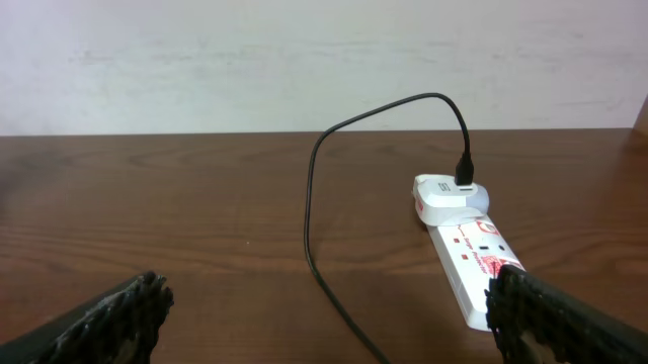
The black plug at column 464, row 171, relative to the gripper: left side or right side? Right
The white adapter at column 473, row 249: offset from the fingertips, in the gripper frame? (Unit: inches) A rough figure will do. Right: 5 inches, then down: 4 inches, then forward: 7 inches
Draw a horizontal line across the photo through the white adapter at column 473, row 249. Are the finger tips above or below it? Below
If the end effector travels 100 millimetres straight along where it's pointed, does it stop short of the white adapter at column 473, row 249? Yes
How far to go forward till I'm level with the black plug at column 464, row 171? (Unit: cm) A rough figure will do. 24 centimetres
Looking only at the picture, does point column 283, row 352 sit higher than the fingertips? No
